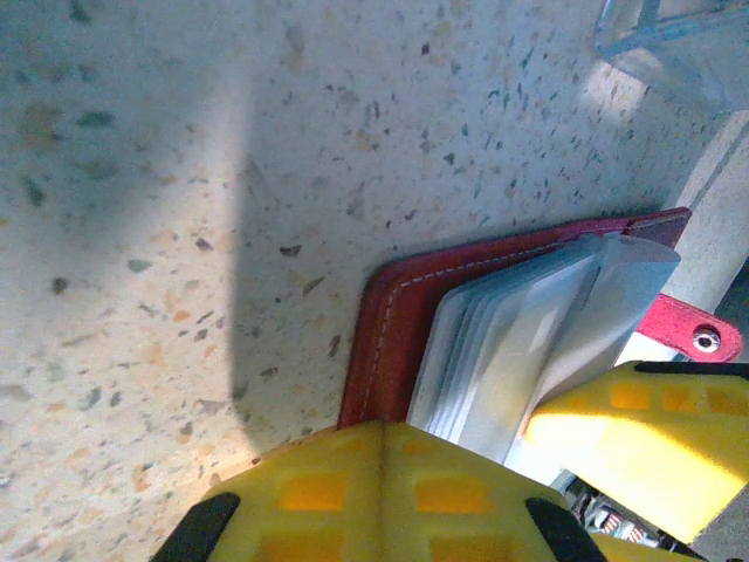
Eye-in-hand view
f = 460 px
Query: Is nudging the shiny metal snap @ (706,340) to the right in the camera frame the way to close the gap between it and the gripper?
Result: no
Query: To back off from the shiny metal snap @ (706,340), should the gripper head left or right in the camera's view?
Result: left
